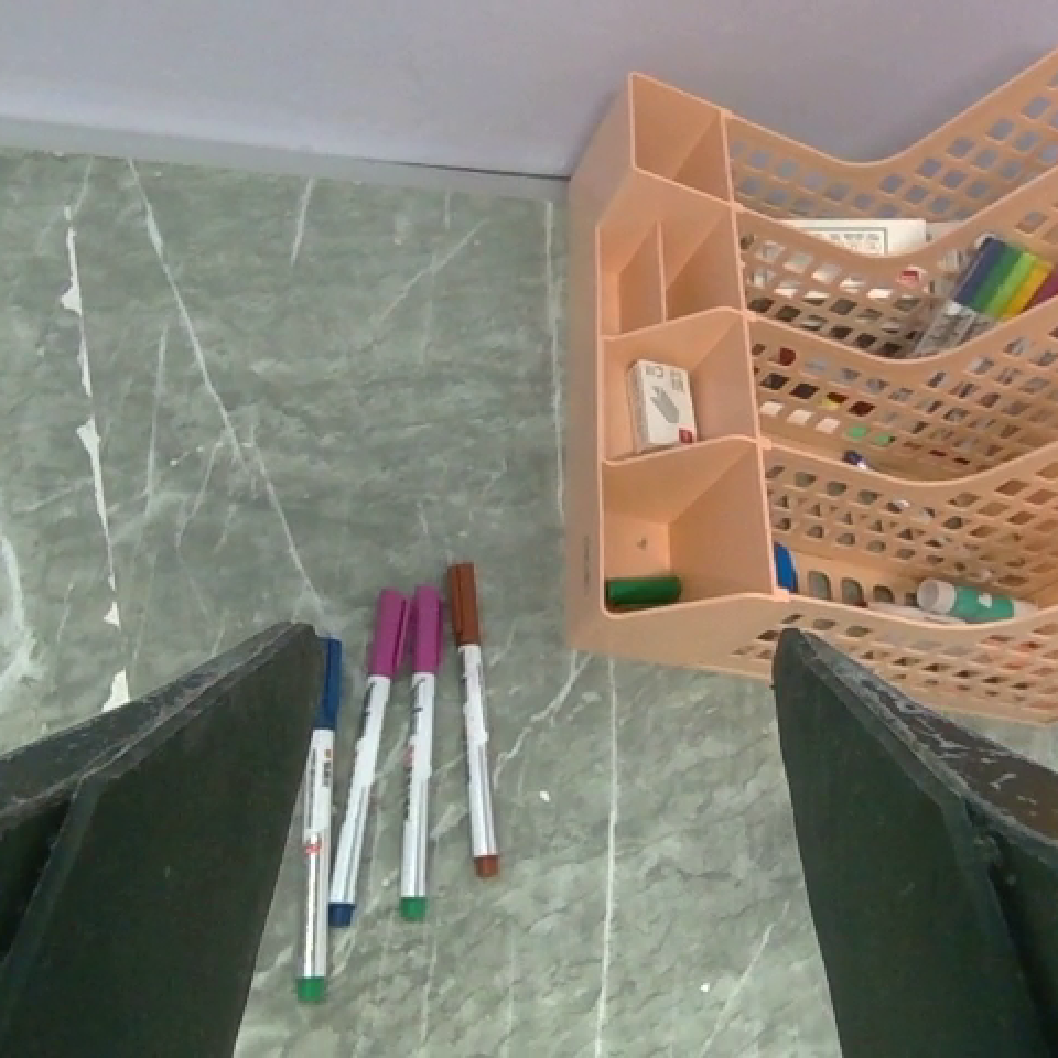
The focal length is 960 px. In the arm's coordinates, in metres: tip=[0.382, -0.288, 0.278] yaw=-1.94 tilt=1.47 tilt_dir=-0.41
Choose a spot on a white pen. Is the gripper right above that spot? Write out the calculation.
White pen: pixel (422, 594)
Spot straight below the gripper: (276, 927)
Error right in the picture: about 0.037 m
Error up in the picture: about 0.144 m
Picture right, in the arm's axes = (cos(yaw), sin(yaw)) = (cos(-1.94), sin(-1.94)) = (-0.361, -0.933)
Picture up, in the arm's axes = (-sin(yaw), cos(yaw)) = (0.933, -0.361)
Move = error right * picture right + error up * picture up = 0.037 * (-0.361, -0.933) + 0.144 * (0.933, -0.361) = (0.121, -0.087) m
New position = tip + move = (0.382, -0.288) + (0.121, -0.087) = (0.503, -0.375) m
Length of the move = sqrt(0.121^2 + (-0.087)^2) = 0.149 m
Lined up (within 0.02 m)? 0.149 >= 0.02, so no
